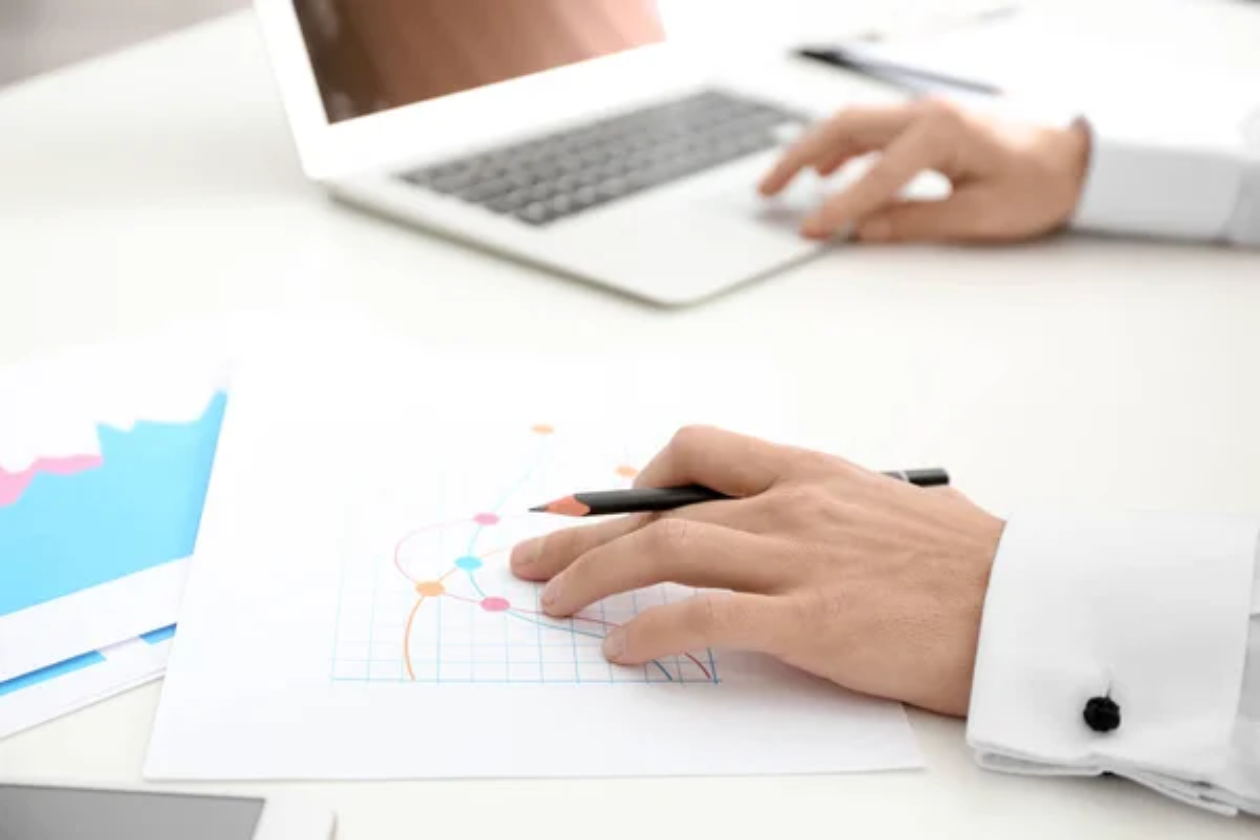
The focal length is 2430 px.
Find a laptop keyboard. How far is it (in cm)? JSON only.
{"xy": [610, 158], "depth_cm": 135.4}
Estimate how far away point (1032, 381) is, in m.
1.16
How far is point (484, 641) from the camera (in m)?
0.92
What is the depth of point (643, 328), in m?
1.19
